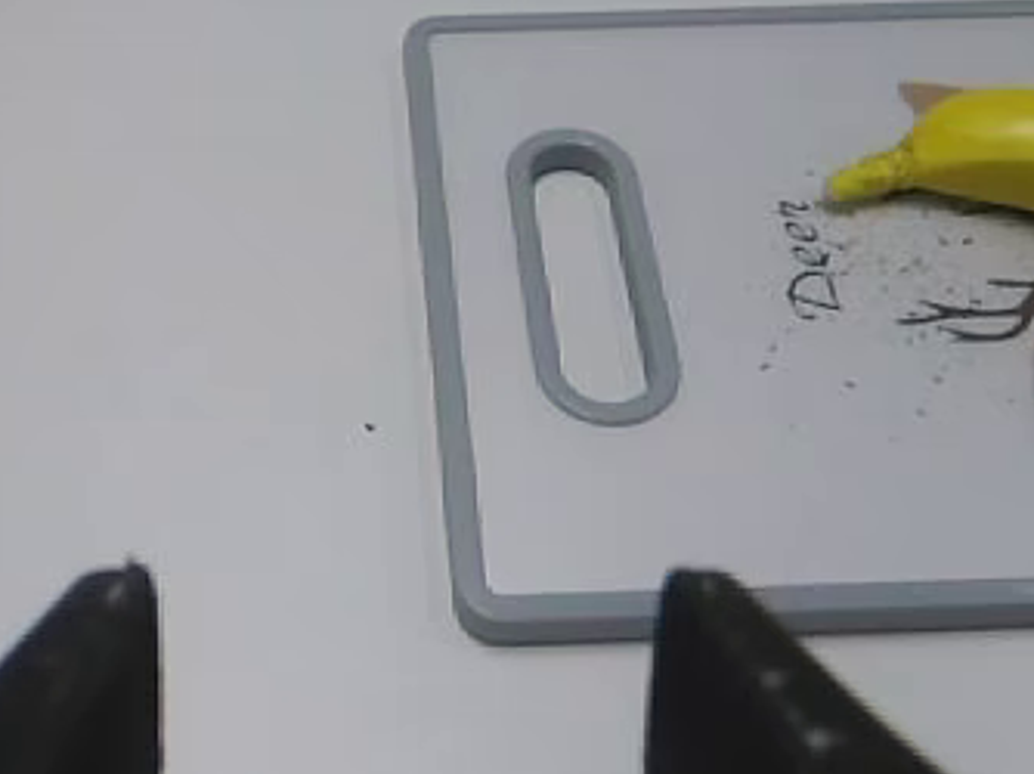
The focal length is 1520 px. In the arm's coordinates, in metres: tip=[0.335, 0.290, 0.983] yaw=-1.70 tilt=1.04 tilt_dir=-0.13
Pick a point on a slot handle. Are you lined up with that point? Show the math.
Slot handle: pixel (586, 273)
Going straight down, the gripper lands: below the image
Gap right in the image ≈ 0.060 m
Gap up in the image ≈ 0.234 m
Image right, in the arm's axes = (cos(yaw), sin(yaw)) = (cos(-1.70), sin(-1.70)) = (-0.129, -0.992)
Image up, in the arm's axes = (-sin(yaw), cos(yaw)) = (0.992, -0.129)
Move = gap right × image right + gap up × image up = 0.060 × (-0.129, -0.992) + 0.234 × (0.992, -0.129) = (0.224, -0.090) m
New position = tip + move = (0.335, 0.290) + (0.224, -0.090) = (0.559, 0.200) m
Distance to move = √(0.224² + (-0.090)²) = 0.241 m
Lined up (within 0.02 m)? 0.241 ≥ 0.02, so no
